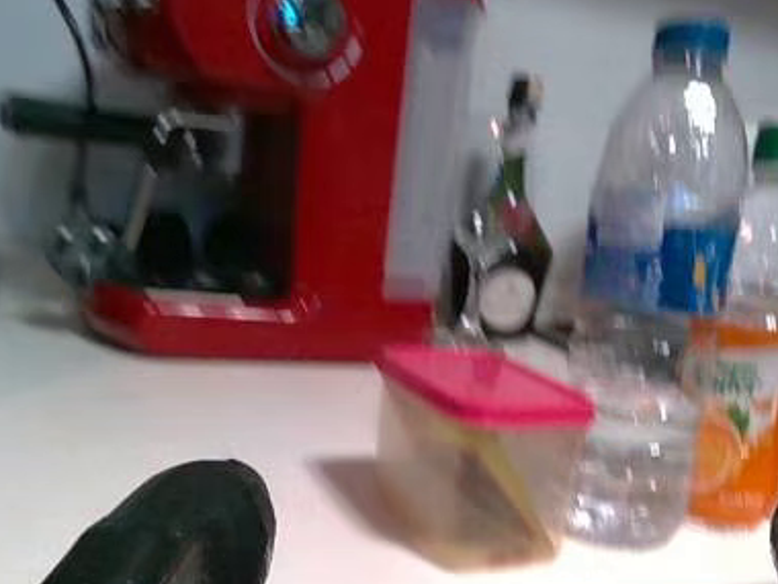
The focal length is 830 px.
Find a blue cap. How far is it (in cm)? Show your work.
Pixel: (707, 35)
Endpoints: (656, 37), (729, 37)
Size in the image = 729 - 656 = 73 px
Real size ≈ 3.0 cm
Distance = focal length · real size / size in the image = 830 · 3.0 / 73 = 34.1 cm
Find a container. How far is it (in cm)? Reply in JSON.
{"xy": [480, 435], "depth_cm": 30.6}
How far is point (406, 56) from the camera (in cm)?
56.6
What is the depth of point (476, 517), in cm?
31.7
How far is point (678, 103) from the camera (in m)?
0.339
